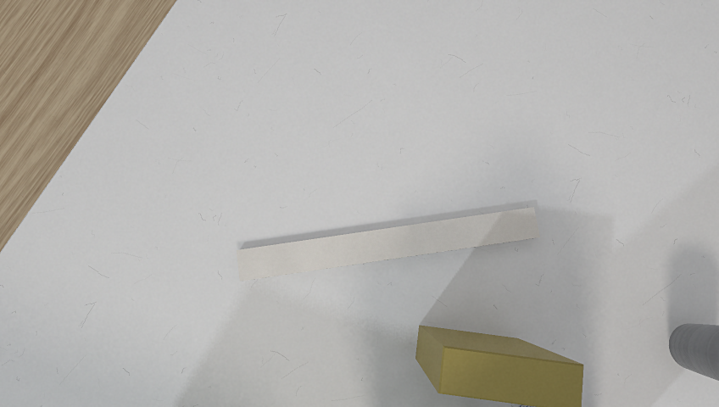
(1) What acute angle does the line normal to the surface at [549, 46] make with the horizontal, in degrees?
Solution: 90 degrees
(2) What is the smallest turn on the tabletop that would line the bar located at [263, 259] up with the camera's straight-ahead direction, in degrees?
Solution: 83 degrees
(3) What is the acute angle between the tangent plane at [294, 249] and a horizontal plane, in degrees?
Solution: 0 degrees
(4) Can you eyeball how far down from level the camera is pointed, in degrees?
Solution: 81 degrees
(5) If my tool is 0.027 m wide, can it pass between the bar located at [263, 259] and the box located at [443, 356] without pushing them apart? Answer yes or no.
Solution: yes
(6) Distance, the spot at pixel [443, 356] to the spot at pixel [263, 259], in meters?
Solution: 0.141 m
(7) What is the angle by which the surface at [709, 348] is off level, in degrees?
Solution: 88 degrees
